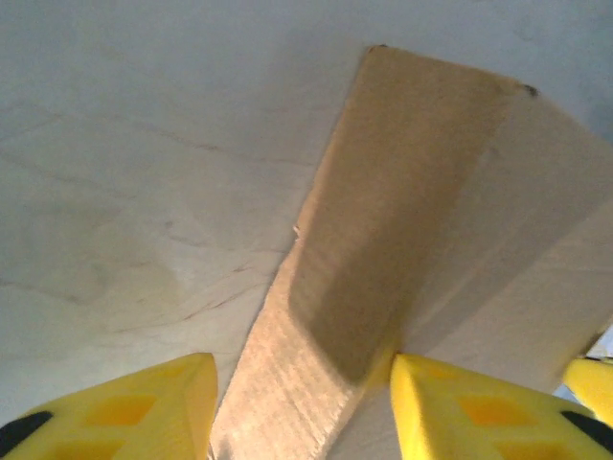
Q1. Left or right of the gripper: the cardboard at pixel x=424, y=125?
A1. Right

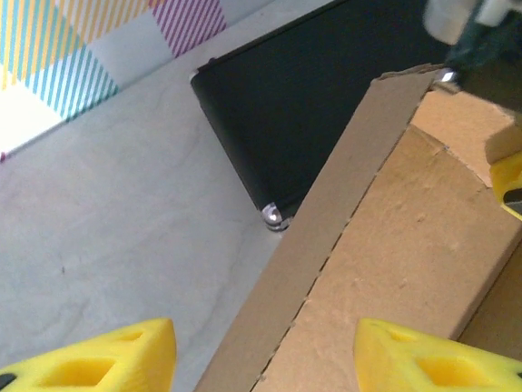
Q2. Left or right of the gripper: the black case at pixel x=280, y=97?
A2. Right

